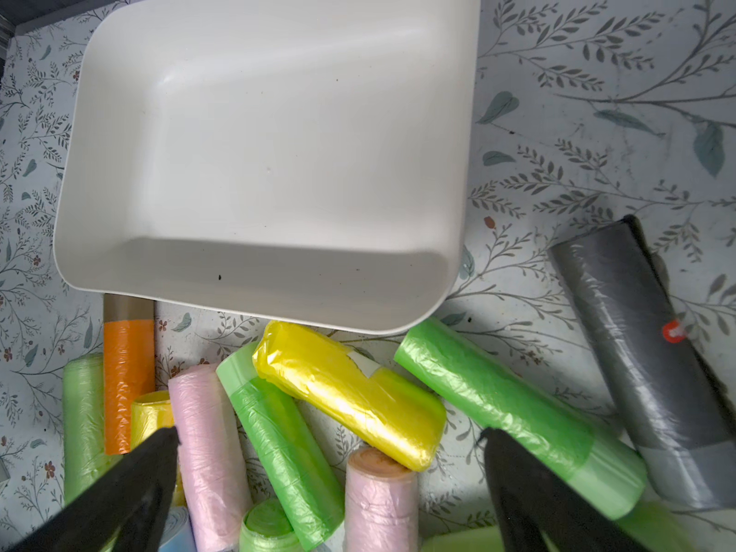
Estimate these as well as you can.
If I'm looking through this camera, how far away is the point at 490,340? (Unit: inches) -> 9.8 inches
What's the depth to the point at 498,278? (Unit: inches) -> 9.9 inches
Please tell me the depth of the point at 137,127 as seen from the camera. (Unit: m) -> 0.318 metres
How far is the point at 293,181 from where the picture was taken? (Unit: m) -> 0.290 metres
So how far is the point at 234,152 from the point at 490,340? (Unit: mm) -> 289 millimetres
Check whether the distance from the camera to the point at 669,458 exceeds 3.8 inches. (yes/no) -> yes
